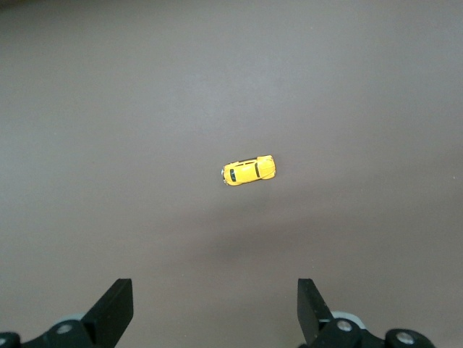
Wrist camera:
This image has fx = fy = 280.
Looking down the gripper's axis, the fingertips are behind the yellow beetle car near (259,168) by 0.40 metres.
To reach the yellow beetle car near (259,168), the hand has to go right.
